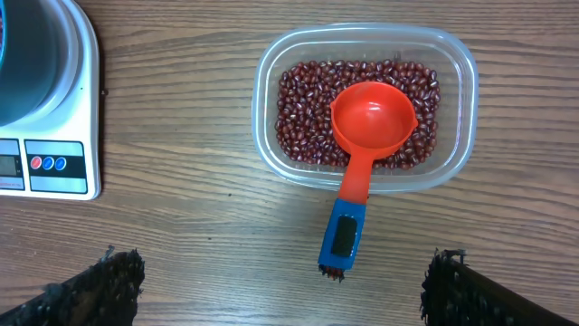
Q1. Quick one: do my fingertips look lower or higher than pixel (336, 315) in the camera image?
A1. Higher.

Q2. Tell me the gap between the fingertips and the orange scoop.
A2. 18.5 centimetres.

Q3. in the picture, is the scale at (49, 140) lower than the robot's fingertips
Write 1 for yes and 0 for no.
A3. 0.

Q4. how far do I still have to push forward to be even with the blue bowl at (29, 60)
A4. 17.1 centimetres.

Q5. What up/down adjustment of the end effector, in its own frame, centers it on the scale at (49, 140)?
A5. 3.4 centimetres down.

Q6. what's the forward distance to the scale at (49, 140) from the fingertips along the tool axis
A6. 20.7 centimetres.

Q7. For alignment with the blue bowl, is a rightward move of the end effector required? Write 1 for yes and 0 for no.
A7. 0

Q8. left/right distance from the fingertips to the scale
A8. 24.6 centimetres left.

